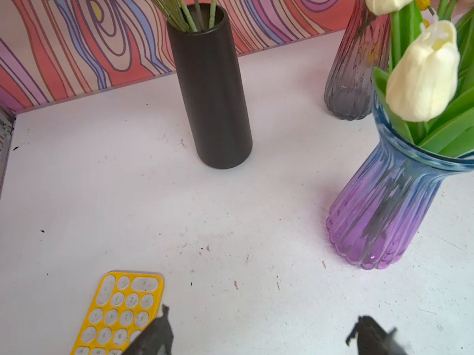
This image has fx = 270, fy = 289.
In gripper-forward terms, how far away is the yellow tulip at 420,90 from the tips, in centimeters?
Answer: Approximately 7.6 centimeters.
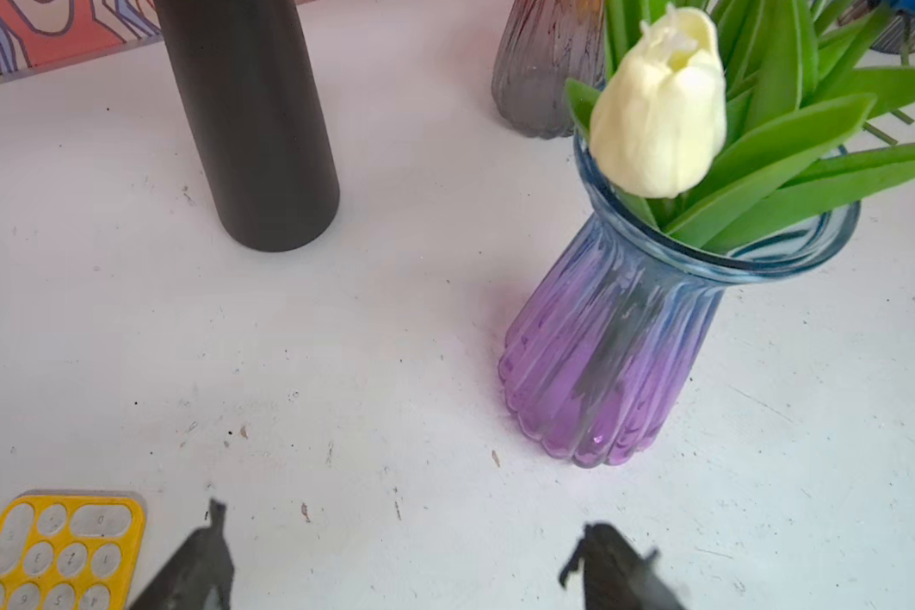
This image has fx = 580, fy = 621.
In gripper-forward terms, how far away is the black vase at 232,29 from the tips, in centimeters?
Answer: Approximately 26.0 centimeters.
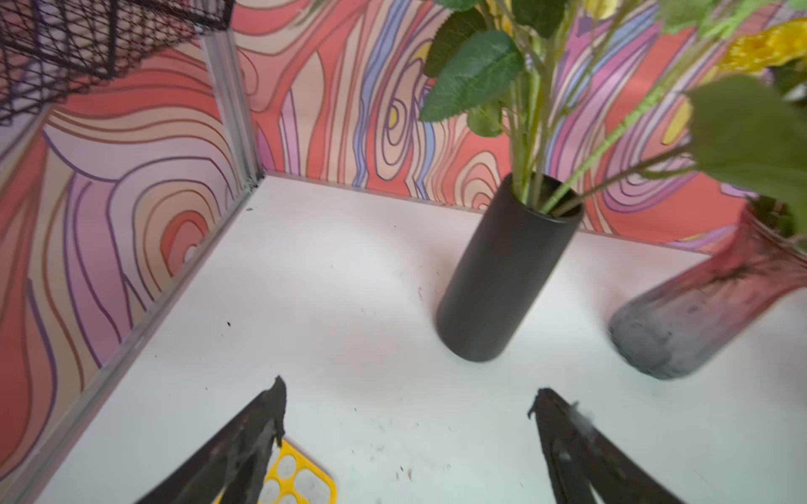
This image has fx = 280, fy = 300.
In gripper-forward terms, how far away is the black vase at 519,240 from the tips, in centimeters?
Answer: Approximately 15.0 centimeters.
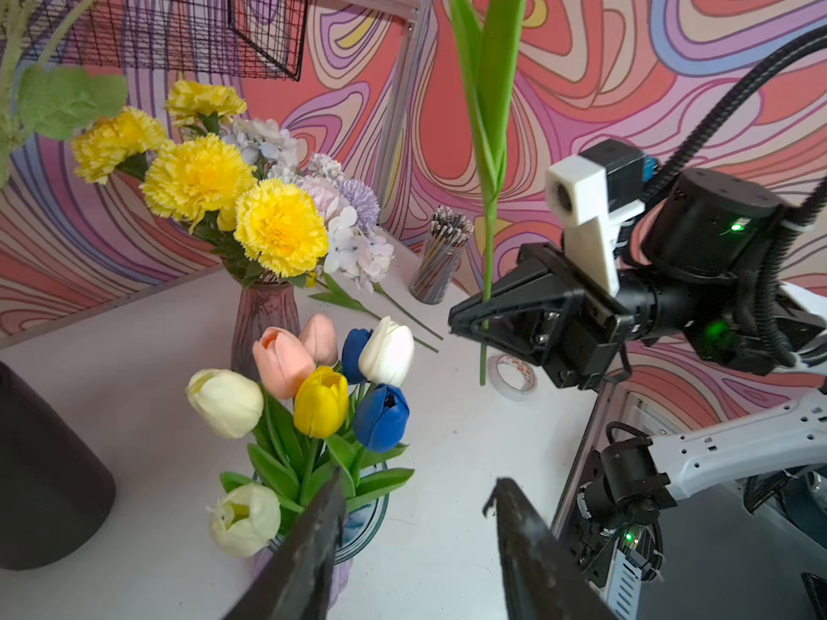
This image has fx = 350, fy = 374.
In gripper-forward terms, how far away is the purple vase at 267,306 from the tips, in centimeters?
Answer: Approximately 32.6 centimeters.
